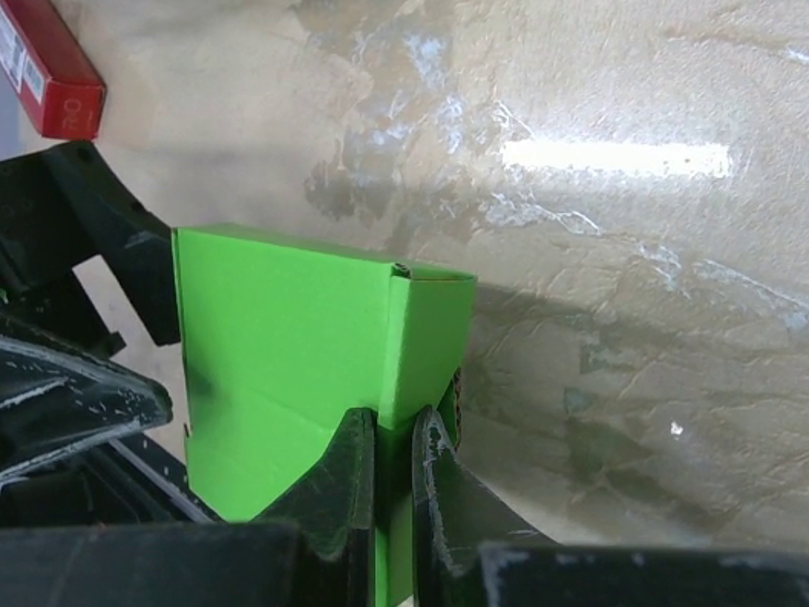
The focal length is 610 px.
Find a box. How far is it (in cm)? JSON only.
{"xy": [60, 91], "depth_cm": 42.9}
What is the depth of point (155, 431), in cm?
42.5
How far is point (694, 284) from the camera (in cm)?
17.0
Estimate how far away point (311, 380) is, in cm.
16.0
